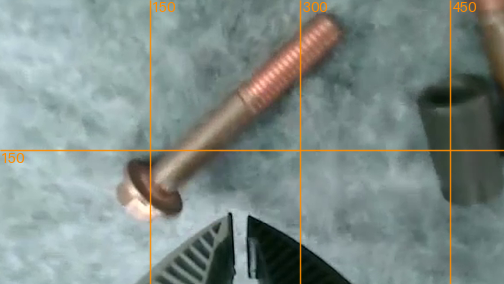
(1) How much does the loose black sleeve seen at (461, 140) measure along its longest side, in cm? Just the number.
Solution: 3.7
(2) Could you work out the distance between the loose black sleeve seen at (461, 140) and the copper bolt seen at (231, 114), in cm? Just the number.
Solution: 6.3
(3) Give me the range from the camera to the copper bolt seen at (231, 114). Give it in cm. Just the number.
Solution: 11.1
